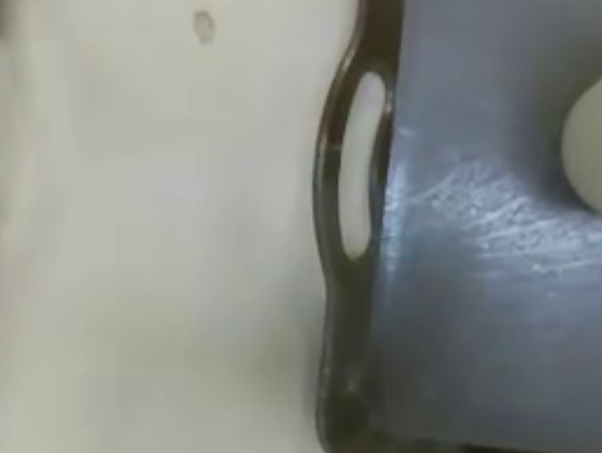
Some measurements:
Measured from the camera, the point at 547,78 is 374 millimeters away.
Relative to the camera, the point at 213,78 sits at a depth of 400 millimeters.
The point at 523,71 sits 375 millimeters from the camera.
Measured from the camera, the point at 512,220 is 380 millimeters away.
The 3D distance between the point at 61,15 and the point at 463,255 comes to 229 millimeters.
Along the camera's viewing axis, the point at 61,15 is 411 millimeters out.
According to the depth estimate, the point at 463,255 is 385 millimeters from the camera.
